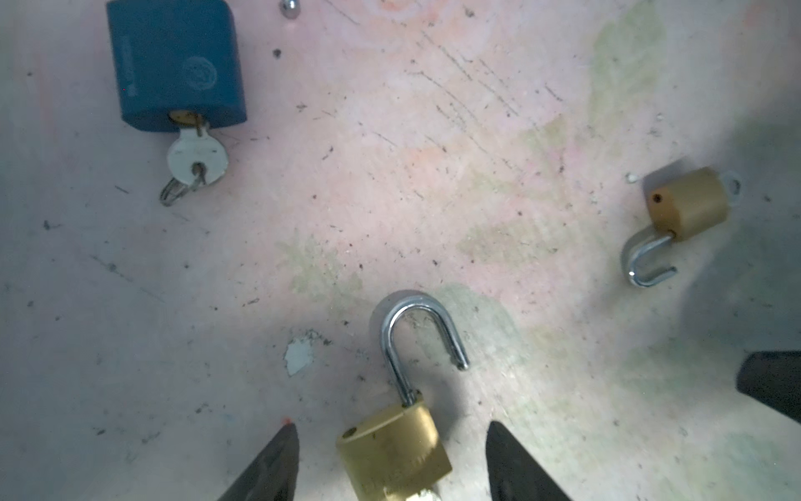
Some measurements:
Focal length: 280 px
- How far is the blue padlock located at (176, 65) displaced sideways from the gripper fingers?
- left 3 inches
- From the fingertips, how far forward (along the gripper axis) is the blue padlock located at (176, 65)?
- 2 inches
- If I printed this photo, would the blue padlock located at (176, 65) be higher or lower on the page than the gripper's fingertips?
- higher
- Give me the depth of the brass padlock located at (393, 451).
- 4 inches
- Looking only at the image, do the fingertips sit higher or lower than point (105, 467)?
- higher
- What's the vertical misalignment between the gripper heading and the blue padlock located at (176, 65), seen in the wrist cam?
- up 4 inches
